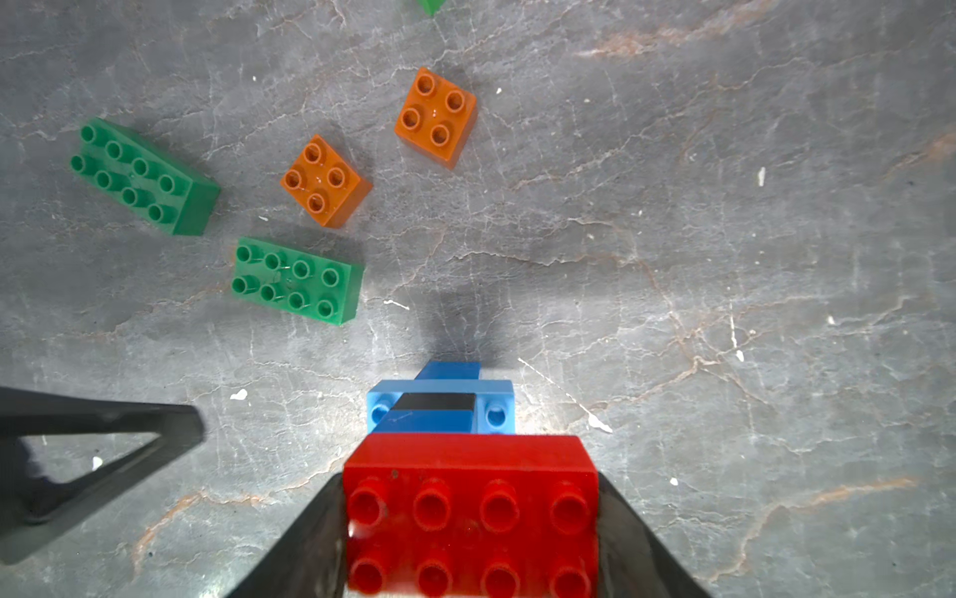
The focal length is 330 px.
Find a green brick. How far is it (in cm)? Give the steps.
Pixel: (121, 163)
Edge pixels: (126, 205), (160, 150)
Size in the image = √((160 - 126)² + (205 - 150)²) = 65 px
True size ≈ 3.3 cm
Distance from the camera = focal length · true size / size in the image = 330 · 3.3 / 65 = 16.8 cm
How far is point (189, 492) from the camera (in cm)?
22.2
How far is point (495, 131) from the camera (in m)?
0.182
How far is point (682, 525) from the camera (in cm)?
20.0
